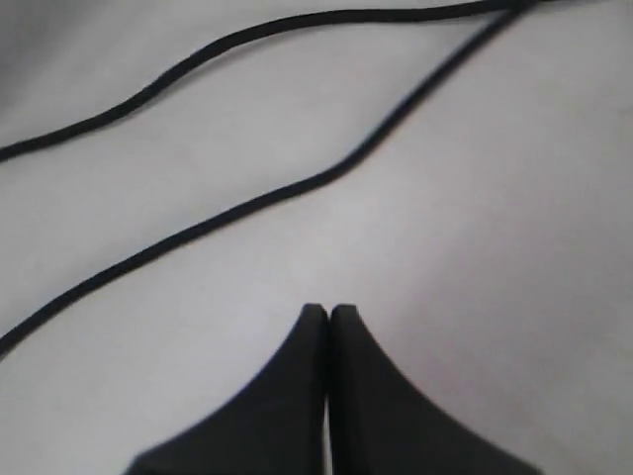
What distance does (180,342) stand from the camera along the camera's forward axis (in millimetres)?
244

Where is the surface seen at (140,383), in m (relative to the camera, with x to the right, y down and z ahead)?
(-0.086, 0.082, 0.242)

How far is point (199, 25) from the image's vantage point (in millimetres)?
276

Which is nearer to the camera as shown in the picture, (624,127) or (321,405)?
(321,405)

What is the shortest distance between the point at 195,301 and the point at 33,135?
0.438 ft

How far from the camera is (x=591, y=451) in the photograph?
215 mm

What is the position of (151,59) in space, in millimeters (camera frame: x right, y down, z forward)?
(-92, -88, 275)

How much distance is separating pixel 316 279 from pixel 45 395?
148mm

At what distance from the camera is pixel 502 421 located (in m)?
0.221

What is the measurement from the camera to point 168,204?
0.258m

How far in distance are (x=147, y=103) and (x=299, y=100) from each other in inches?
3.32

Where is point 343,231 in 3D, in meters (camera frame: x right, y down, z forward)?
(0.014, 0.007, 0.246)

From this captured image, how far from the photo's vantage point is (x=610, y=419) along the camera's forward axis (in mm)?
217

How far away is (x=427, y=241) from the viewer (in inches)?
9.43

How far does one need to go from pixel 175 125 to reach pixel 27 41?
4.22 inches

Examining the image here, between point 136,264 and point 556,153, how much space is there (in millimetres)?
218

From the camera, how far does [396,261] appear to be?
0.239 meters

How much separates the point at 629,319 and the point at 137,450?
9.35 inches

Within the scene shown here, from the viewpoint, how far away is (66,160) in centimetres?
26.9

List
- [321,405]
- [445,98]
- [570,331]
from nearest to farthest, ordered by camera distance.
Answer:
[321,405] → [570,331] → [445,98]

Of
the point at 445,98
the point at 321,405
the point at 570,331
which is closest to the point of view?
the point at 321,405

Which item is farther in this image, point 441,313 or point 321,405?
point 441,313
